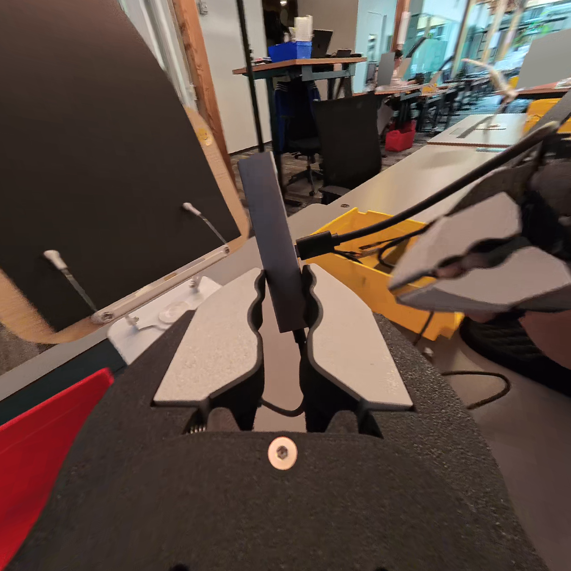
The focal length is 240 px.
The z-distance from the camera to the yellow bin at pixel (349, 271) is 436 millimetres.
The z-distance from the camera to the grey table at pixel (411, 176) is 1129 millimetres.
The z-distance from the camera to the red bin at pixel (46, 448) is 272 millimetres.
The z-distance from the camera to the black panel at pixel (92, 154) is 297 millimetres.
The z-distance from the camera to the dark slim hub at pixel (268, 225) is 138 millimetres.
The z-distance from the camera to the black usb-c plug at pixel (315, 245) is 138 millimetres.
